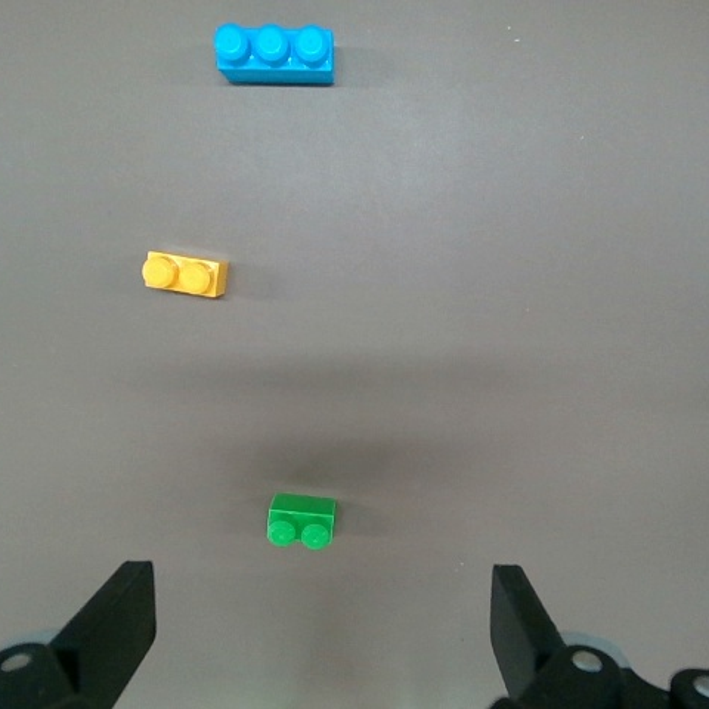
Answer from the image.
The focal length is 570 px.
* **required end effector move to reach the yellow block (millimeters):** left 157; up 109; forward 340
